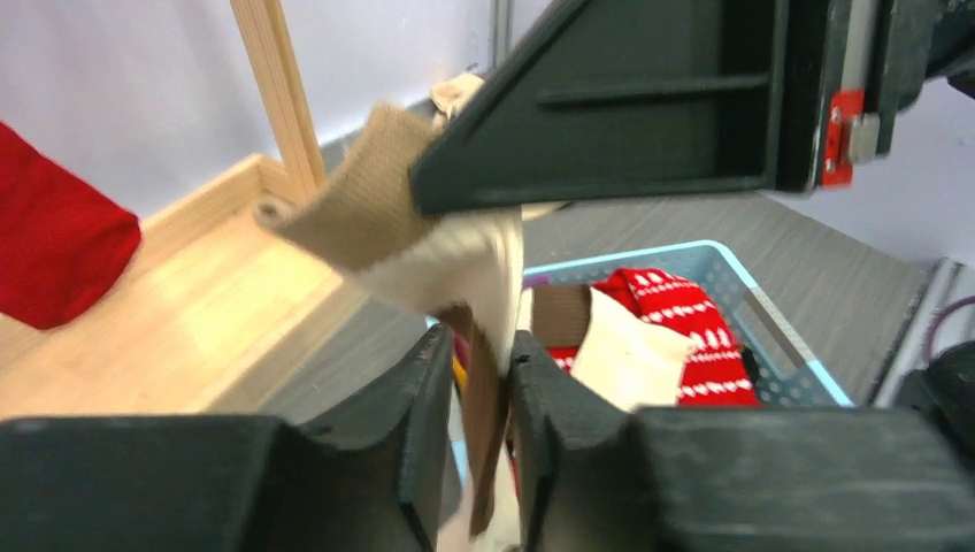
What is the remaining forward travel for the fingers to reach the red sock at pixel (69, 232) (inches)? Digits only.
4.1
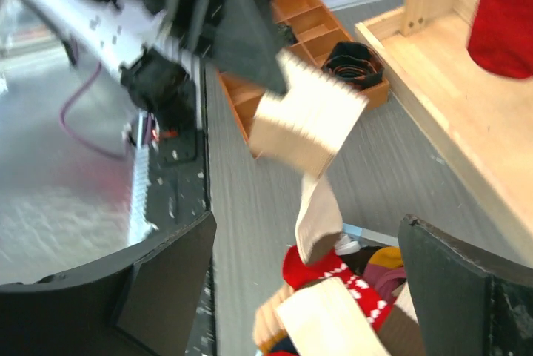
What is the remaining forward travel for the fingers to reach the red sock at pixel (515, 24) (inches)? Digits only.
9.0
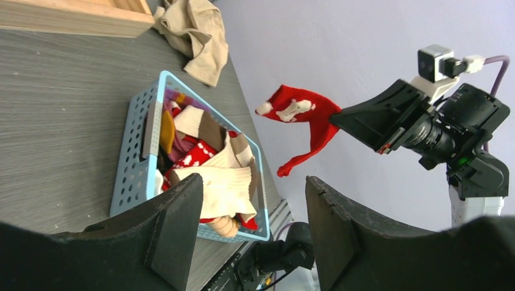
What is the remaining forward travel for the fingers to reach the sock at pixel (296, 105) (inches)? Digits only.
7.4
